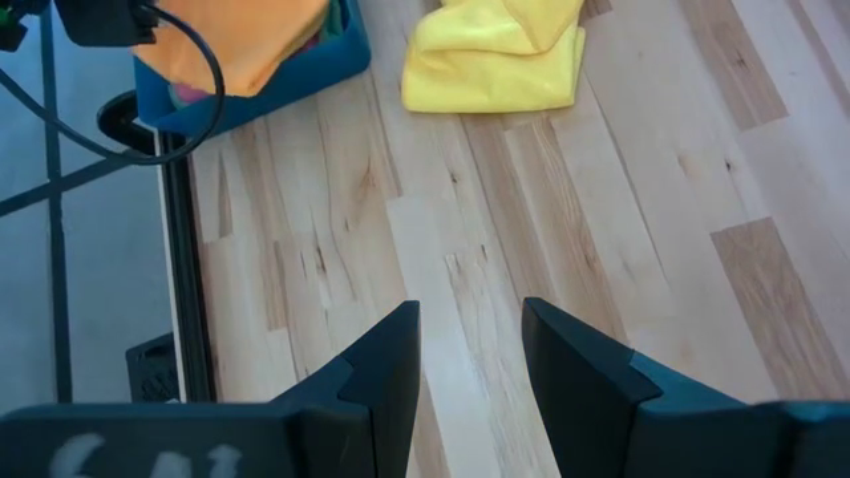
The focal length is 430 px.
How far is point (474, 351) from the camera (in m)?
0.383
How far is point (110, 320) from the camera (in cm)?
153.8
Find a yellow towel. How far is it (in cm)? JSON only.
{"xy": [497, 48], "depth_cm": 38.9}
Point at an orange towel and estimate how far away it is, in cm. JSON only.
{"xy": [255, 31], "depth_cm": 42.8}
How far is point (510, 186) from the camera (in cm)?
40.1
